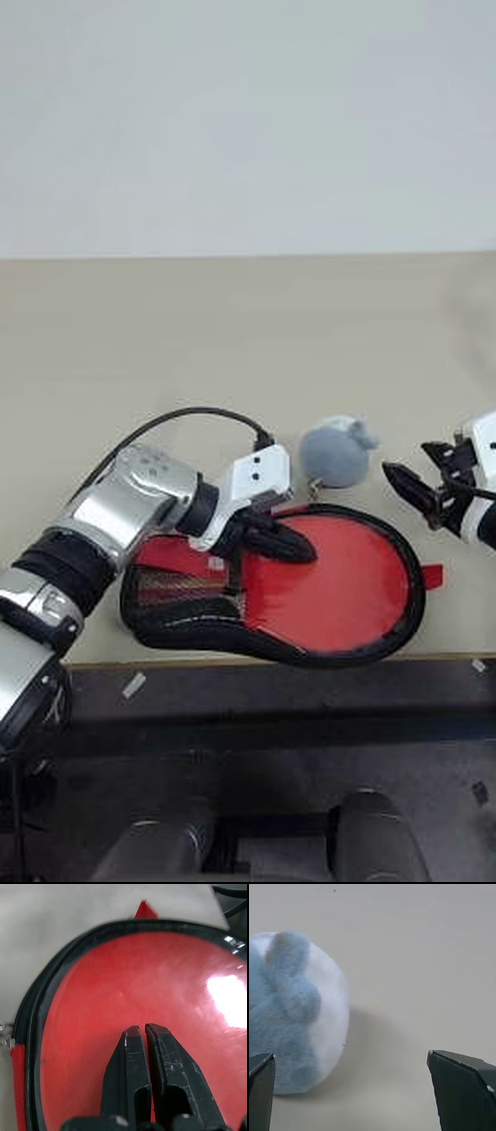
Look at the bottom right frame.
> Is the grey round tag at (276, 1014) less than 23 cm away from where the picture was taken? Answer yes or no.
Yes
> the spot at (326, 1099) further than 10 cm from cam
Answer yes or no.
Yes
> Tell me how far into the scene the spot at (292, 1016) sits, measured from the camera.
13.6 cm from the camera.
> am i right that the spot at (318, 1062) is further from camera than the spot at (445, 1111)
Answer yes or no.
Yes
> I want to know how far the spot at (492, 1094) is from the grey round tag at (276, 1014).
~8.8 cm
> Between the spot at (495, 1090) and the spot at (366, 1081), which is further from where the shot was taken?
I'd go with the spot at (366, 1081).
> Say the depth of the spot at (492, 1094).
Close to 7.5 cm.
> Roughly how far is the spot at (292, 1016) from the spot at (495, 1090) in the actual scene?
Straight line: 8.3 cm.
